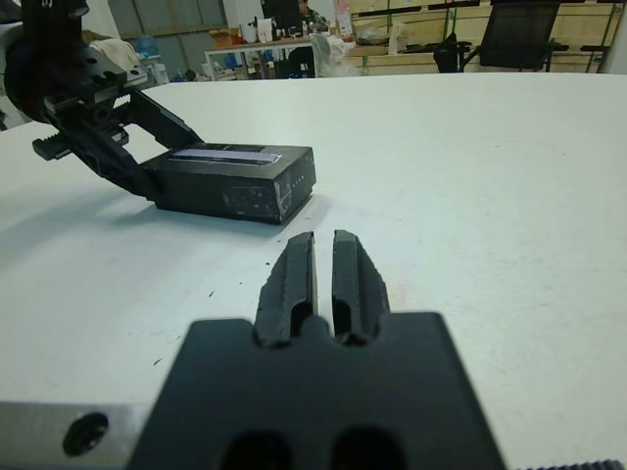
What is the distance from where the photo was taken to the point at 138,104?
0.772ft

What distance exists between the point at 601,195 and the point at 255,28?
14.224 ft

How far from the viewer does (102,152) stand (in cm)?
19.5

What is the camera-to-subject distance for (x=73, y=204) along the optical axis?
0.241 metres

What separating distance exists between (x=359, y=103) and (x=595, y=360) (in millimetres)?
435

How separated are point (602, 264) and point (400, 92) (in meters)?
0.434

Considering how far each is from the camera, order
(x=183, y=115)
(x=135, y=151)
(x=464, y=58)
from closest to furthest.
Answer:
(x=135, y=151) < (x=183, y=115) < (x=464, y=58)

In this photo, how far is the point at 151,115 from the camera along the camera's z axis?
0.238 m

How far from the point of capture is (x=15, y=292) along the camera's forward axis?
0.155 metres

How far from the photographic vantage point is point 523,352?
103mm

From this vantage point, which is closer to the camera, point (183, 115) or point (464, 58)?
point (183, 115)

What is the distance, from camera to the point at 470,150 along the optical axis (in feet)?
0.842

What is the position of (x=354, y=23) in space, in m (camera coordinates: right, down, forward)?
(0.308, -2.307, 2.932)

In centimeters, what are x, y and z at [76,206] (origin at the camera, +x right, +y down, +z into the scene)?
(-20.3, -3.7, 23.6)

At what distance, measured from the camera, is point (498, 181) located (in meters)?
0.207

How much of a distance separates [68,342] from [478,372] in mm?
166

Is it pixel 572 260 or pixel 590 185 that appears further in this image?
pixel 590 185

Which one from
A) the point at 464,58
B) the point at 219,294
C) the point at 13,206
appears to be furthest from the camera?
the point at 464,58

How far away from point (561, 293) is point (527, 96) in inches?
15.24

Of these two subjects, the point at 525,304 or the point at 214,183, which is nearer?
the point at 525,304

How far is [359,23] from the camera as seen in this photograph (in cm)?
291.1

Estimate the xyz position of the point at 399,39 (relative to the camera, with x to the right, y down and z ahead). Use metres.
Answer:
(0.729, -2.046, 2.795)
